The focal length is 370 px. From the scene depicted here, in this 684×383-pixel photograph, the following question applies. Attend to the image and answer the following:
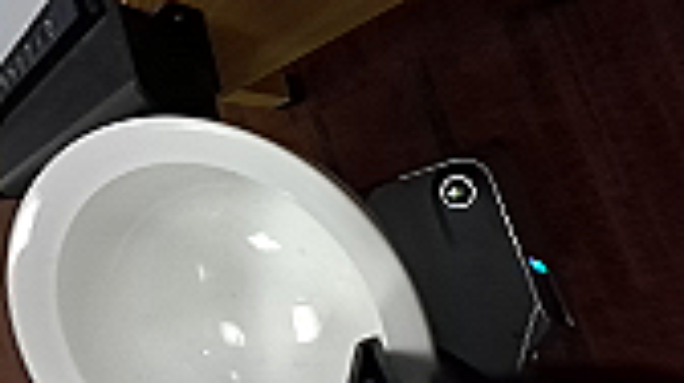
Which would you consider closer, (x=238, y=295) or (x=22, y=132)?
(x=238, y=295)

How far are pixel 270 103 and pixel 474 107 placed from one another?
0.530 m

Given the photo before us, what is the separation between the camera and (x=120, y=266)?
164 mm

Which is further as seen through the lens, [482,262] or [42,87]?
[482,262]

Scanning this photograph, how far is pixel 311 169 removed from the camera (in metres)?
0.133

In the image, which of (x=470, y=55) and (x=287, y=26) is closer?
(x=287, y=26)

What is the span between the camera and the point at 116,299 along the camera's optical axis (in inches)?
6.50

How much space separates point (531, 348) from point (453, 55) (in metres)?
0.626

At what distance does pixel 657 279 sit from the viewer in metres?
0.708

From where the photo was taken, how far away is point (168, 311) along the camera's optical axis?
0.168 meters

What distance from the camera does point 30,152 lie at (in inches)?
9.93

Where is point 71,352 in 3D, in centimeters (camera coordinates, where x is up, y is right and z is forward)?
(-7.3, -12.2, 16.6)

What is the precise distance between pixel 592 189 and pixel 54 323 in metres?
0.864

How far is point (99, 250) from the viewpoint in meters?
0.162

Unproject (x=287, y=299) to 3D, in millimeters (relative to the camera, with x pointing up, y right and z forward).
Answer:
(-48, -24, 163)

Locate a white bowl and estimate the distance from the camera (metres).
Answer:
[205, 266], 0.167 metres

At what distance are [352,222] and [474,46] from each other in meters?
0.823

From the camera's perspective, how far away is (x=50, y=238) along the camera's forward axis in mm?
160
